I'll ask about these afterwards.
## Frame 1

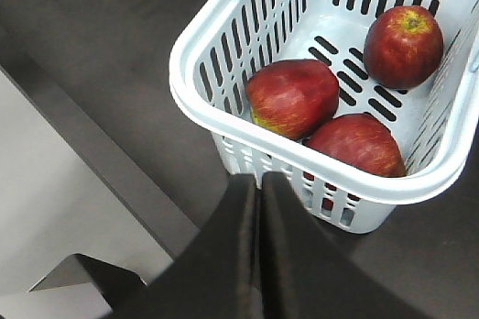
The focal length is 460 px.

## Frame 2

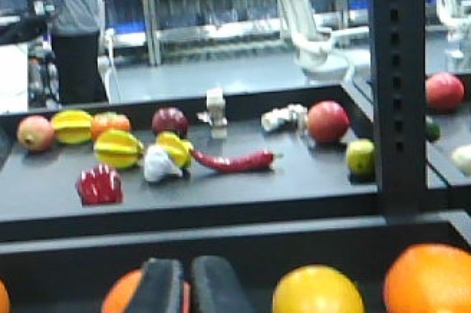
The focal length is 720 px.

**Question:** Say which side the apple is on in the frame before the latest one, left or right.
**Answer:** right

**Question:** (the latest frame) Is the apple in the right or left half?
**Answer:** right

